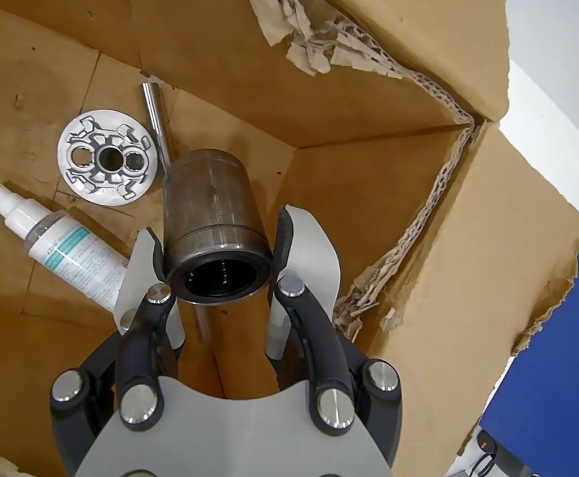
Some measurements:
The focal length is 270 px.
What distance separates the spot at [75, 276] from the camera? 17.0 centimeters
Compute the norm of the vector from the spot at [358, 262] to the spot at [62, 127]. 22.6 centimeters
Next, the distance between the spot at [75, 276] and the spot at [524, 124]. 54.5 centimeters
